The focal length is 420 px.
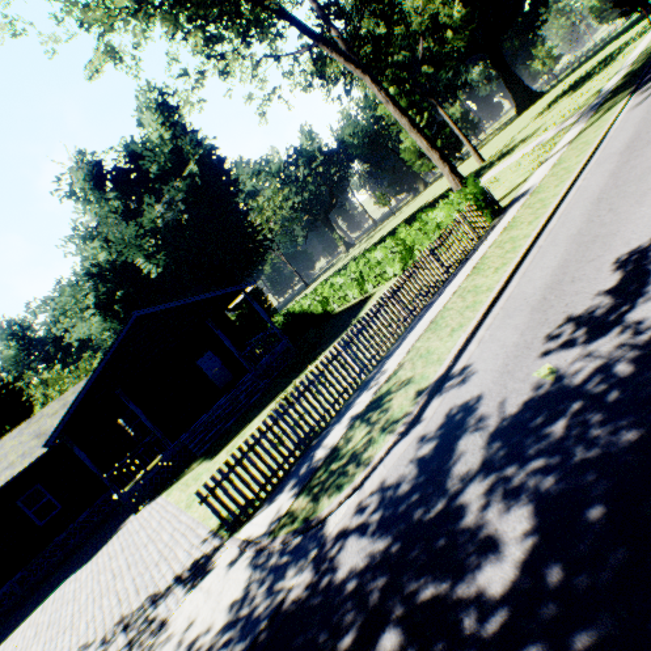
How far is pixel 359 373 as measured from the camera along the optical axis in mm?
11593

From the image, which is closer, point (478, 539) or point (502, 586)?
point (502, 586)

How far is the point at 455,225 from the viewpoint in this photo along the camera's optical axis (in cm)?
1493

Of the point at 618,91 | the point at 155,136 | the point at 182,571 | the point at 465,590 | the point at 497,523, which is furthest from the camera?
the point at 155,136

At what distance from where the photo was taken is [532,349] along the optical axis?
6809 millimetres

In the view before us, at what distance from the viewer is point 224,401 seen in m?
21.0

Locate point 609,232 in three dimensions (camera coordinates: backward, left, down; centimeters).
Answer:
(-815, -587, -193)

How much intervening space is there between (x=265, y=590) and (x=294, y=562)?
56 cm

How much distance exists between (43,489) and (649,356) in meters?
24.7

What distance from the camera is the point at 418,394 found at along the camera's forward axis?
27.0 ft

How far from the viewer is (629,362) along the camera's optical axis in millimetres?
4985

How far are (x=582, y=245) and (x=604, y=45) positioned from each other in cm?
8676

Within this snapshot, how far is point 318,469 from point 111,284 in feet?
105

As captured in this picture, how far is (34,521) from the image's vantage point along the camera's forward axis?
20.9 metres

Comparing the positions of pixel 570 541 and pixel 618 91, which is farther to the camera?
pixel 618 91

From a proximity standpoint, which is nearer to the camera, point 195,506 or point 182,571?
point 182,571

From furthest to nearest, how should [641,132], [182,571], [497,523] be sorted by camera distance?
[641,132] → [182,571] → [497,523]

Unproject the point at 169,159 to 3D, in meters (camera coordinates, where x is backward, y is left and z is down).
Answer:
(-34.10, 12.64, -13.71)

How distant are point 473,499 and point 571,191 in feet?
36.5

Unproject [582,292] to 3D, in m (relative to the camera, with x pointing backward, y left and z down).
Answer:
(-7.07, -4.52, -0.59)

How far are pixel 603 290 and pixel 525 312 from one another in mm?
1551

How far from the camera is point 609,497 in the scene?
3868mm

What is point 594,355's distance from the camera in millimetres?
5556
